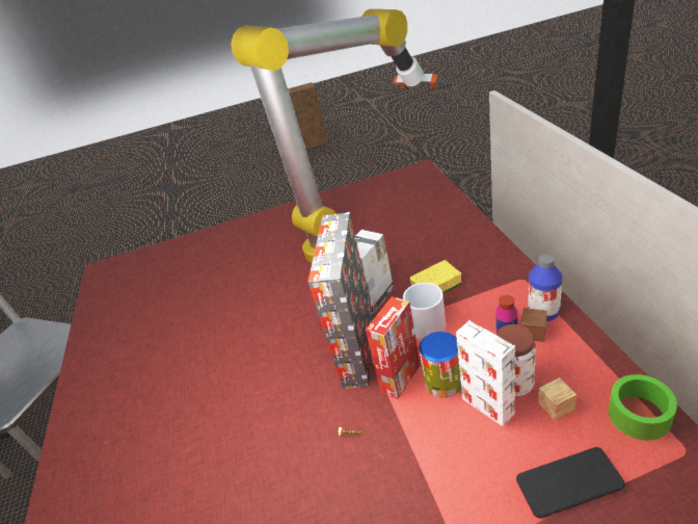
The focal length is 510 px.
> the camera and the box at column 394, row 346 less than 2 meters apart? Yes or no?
yes
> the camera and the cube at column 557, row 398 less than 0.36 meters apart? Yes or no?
no
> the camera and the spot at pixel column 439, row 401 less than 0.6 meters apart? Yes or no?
no
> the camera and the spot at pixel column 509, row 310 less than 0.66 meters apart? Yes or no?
no
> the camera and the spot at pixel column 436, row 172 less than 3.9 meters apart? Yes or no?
yes
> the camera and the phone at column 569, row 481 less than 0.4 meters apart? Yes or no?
no
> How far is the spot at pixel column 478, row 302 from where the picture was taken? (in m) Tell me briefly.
Around 1.137 meters.
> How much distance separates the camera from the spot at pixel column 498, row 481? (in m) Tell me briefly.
0.812 meters or so.
